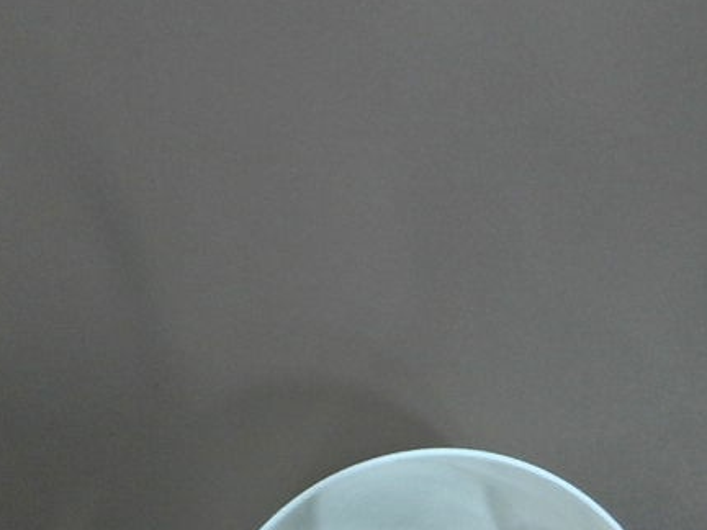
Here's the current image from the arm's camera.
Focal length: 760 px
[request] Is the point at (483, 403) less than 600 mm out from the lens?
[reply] yes
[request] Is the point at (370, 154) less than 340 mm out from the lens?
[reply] yes
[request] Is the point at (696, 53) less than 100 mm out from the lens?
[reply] no
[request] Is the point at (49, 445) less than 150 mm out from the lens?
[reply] no
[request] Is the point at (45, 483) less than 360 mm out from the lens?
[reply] yes
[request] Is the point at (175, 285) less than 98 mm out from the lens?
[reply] no
